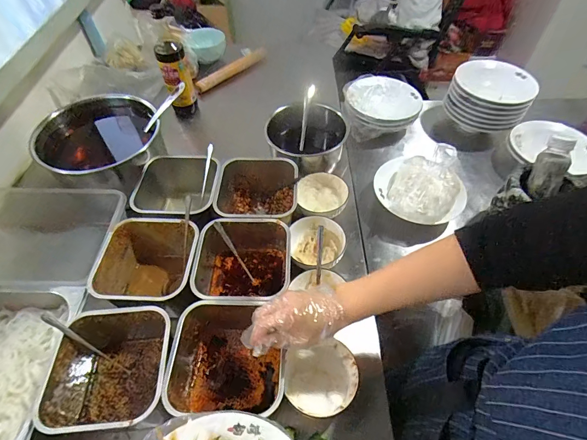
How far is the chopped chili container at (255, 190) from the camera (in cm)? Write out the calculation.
Edge pixels: (215, 191), (297, 190)
Actual span ≈ 17.1 cm
Span in the image = sqrt((297 - 215)^2 + (191 - 190)^2) = 82 px
Focal length ≈ 340 px
Depth = focal length * actual span / span in the image = 340 * 17.1 / 82 = 70.9 cm
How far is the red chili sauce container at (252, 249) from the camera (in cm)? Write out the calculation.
Edge pixels: (193, 261), (290, 261)
Actual span ≈ 17.4 cm
Span in the image = 290 - 193 = 97 px
Depth = focal length * actual span / span in the image = 340 * 17.4 / 97 = 61.0 cm
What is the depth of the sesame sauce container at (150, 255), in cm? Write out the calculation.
Edge pixels: (94, 264), (192, 264)
Actual span ≈ 17.6 cm
Span in the image = 192 - 94 = 98 px
Depth = focal length * actual span / span in the image = 340 * 17.6 / 98 = 61.1 cm
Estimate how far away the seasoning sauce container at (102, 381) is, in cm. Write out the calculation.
Edge pixels: (36, 428), (164, 312)
Actual span ≈ 25.6 cm
Span in the image = sqrt((164 - 36)^2 + (428 - 312)^2) = 173 px
Depth = focal length * actual span / span in the image = 340 * 25.6 / 173 = 50.3 cm
